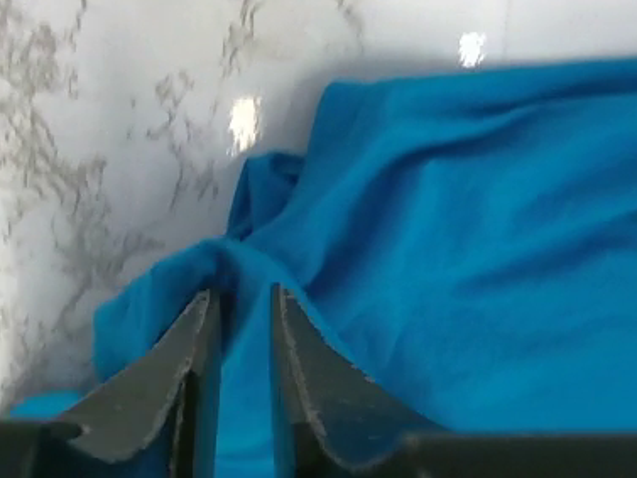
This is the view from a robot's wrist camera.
Tool tip moves 50 millimeters along its heading. Still short of the blue cloth at (538,247) afterwards? (yes/no) -> yes
Camera view: the blue cloth at (538,247) left or right of the gripper? -> right
